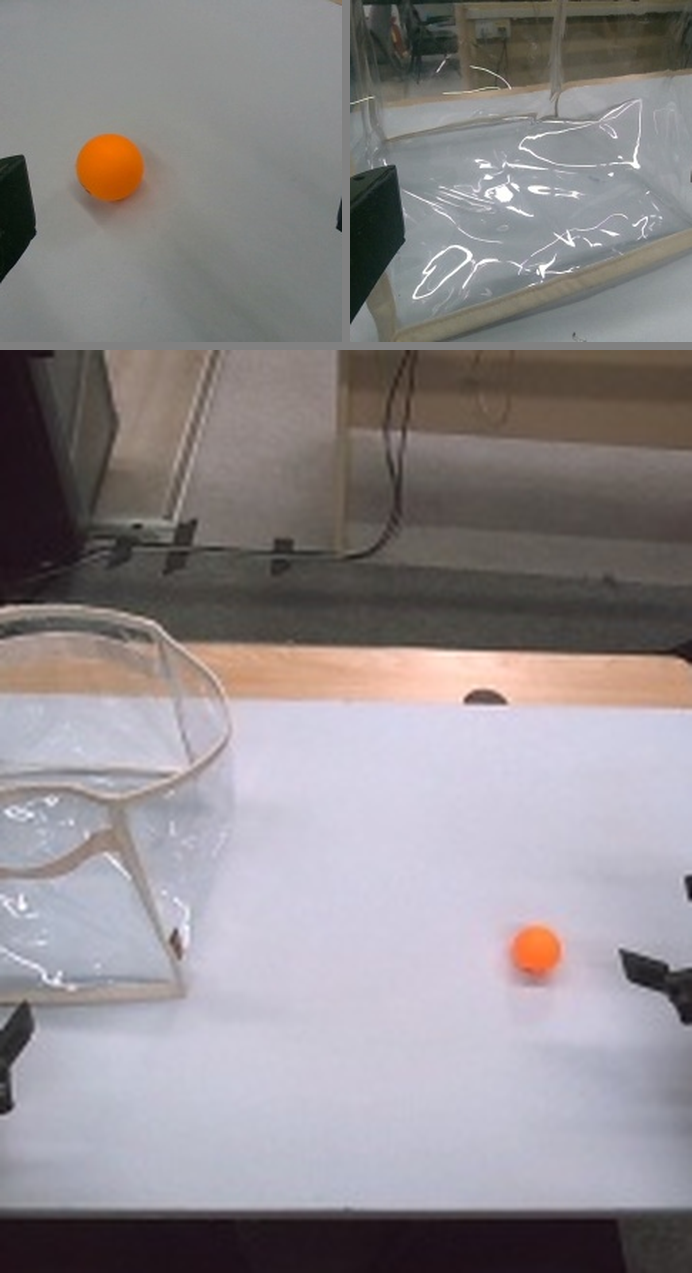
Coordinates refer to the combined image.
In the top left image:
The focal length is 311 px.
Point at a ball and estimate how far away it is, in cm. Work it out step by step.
Position in the image: (108, 167)
Endpoints: (76, 168), (143, 168)
Size in pixels = 143 - 76 = 67 px
Physical size: about 3.8 cm
Distance from the camera = focal length * physical size / size in pixels = 311 * 3.8 / 67 = 17.6 cm
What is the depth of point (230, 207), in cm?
18.9
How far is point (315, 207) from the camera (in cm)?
18.6
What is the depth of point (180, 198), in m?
0.194
